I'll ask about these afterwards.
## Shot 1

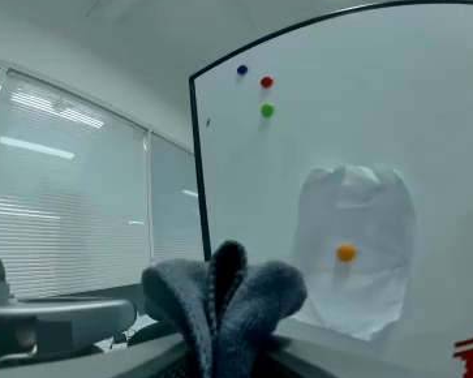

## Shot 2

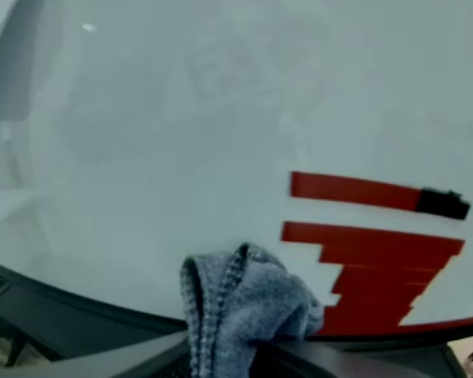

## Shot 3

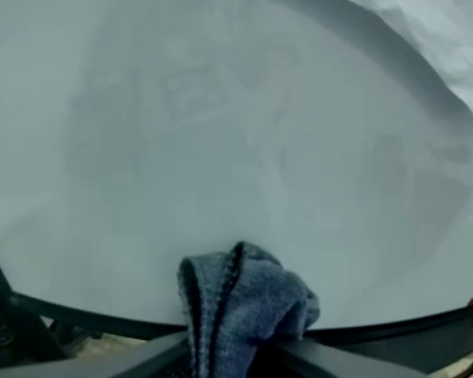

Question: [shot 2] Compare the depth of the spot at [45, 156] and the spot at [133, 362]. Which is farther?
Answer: spot at [45, 156]

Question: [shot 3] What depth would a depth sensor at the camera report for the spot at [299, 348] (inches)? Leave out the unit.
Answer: 2.6

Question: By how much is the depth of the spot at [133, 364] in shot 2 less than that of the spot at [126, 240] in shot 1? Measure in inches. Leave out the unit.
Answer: 49.6

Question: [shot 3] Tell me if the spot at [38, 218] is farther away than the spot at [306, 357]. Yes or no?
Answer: Yes.

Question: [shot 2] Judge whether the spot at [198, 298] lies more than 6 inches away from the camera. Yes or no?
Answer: No.

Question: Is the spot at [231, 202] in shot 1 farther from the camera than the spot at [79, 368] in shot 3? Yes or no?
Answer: Yes.

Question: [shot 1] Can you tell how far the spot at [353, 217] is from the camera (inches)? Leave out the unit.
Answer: 12.4

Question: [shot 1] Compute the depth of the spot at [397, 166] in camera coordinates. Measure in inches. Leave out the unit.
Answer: 12.1

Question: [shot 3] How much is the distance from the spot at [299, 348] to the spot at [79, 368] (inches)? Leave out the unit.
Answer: 3.6

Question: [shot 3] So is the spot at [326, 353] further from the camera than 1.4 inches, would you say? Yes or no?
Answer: Yes.

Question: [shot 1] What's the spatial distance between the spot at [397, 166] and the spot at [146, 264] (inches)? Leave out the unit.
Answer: 63.2

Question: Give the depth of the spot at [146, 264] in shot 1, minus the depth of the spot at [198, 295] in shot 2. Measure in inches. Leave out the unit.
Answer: 51.6

